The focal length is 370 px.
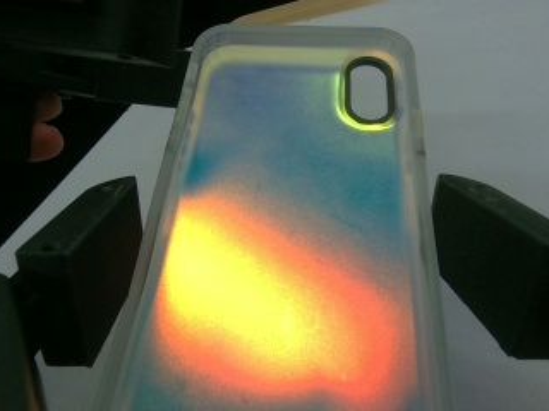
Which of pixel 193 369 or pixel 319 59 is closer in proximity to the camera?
pixel 193 369

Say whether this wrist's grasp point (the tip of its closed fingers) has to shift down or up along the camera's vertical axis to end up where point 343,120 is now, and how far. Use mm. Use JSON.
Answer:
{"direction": "up", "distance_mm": 30}

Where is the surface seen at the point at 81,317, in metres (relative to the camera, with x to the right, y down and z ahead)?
(-0.035, 0.020, 0.065)

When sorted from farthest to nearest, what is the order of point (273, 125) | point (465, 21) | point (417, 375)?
point (465, 21)
point (273, 125)
point (417, 375)

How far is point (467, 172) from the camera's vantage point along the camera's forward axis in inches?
7.18

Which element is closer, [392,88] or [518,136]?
[392,88]

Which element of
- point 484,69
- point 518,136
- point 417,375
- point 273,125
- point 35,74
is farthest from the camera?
point 484,69

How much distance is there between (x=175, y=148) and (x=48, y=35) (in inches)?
1.45

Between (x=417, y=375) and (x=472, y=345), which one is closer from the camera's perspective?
(x=417, y=375)

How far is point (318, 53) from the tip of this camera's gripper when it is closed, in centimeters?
5.5

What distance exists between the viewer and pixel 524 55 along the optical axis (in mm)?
215

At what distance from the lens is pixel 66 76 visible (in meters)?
0.14

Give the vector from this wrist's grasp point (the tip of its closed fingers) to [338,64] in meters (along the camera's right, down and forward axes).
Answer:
(0.015, -0.049, 0.000)

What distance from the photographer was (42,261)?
0.198 ft

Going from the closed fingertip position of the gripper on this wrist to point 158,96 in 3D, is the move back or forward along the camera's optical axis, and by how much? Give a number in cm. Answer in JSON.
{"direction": "forward", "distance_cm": 3.8}

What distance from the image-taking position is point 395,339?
0.07 meters

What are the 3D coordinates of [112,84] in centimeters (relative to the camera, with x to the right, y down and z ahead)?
(-6.5, -4.9, 14.7)

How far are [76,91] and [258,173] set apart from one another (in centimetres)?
9.7

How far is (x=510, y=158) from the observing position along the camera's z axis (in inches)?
6.97

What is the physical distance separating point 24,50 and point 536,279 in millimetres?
167

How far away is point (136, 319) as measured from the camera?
0.254ft

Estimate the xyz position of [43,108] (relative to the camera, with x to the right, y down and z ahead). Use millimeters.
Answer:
(-95, -40, 149)

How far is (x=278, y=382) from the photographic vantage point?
72 mm

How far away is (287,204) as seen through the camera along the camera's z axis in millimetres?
90

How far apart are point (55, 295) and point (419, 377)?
2.64 inches

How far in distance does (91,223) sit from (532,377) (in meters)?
0.14

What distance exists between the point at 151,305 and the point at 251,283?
2.2cm
